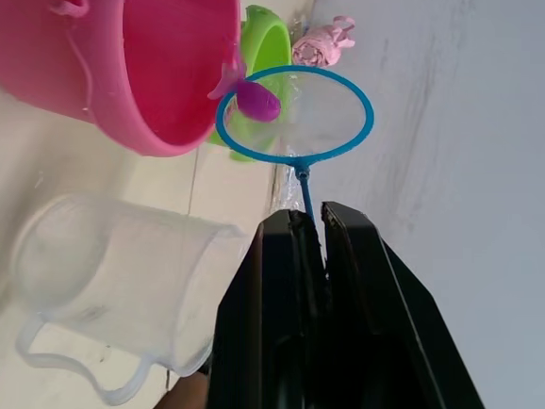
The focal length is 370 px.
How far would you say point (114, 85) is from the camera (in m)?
0.133

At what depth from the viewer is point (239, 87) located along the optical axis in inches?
6.97

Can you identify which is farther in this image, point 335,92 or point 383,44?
point 383,44

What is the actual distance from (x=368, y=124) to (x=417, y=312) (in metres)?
0.130

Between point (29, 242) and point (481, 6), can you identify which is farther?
point (481, 6)

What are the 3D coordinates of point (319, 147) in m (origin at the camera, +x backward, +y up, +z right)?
(-0.168, 0.026, 0.021)

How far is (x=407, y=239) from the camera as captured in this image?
65.4 cm

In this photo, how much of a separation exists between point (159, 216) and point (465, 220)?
0.559 metres

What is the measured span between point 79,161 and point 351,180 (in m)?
0.518

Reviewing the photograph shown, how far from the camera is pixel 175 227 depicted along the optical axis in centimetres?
20.6

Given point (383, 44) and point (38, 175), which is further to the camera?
point (383, 44)

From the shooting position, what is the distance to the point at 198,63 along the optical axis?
0.197m

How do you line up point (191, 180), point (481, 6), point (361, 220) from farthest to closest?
point (481, 6), point (191, 180), point (361, 220)

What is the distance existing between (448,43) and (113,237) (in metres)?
0.623

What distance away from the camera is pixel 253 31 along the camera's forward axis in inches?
10.80

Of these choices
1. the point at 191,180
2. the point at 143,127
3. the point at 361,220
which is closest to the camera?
the point at 361,220

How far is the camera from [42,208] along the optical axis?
0.741 feet

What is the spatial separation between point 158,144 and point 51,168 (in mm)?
102

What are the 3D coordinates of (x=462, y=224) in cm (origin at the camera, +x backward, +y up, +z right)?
(-61.6, -3.4, 32.2)

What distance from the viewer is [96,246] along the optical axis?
20.7 centimetres

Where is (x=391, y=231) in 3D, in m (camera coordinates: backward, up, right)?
(-0.664, -0.049, 0.216)

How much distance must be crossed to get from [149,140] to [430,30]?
61.9 centimetres

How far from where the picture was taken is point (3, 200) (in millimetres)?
203
